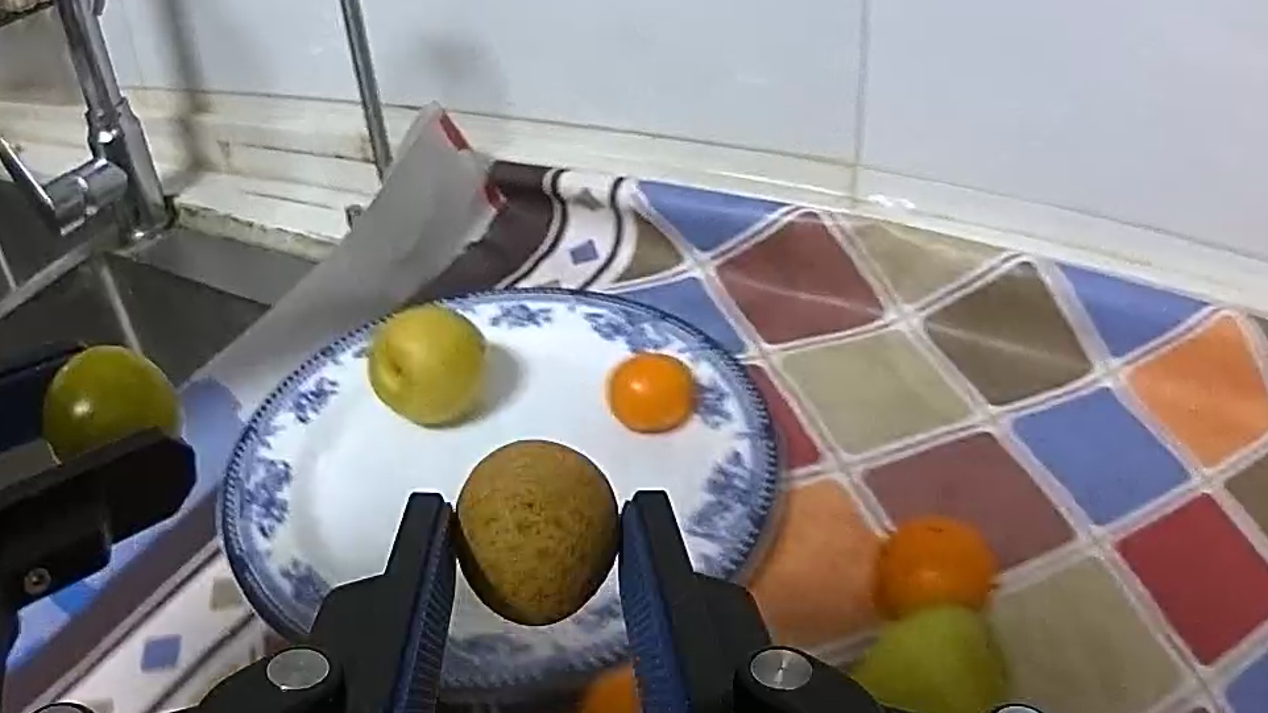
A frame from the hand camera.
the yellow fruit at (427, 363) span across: 0.05 m
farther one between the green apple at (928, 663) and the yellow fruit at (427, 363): the yellow fruit
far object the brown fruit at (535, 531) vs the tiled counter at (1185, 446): the tiled counter
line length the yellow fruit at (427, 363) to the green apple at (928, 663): 0.21 m
